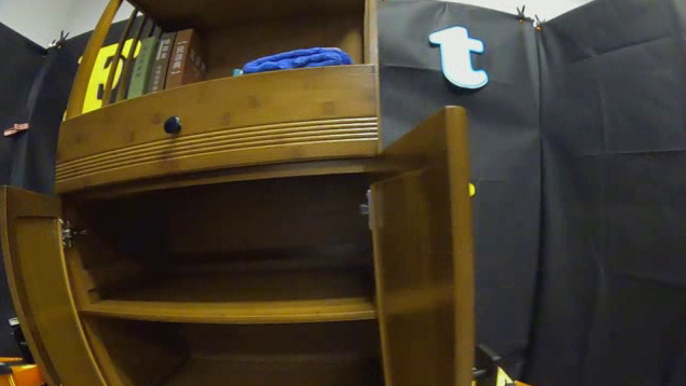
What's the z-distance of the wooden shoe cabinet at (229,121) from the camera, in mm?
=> Approx. 439 millimeters
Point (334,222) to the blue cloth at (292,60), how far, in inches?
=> Approx. 17 inches
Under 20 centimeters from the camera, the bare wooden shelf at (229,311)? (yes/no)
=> No
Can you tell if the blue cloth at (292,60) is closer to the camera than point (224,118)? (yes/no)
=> No
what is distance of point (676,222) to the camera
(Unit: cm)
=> Approx. 55 centimeters
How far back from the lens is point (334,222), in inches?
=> Approx. 33 inches
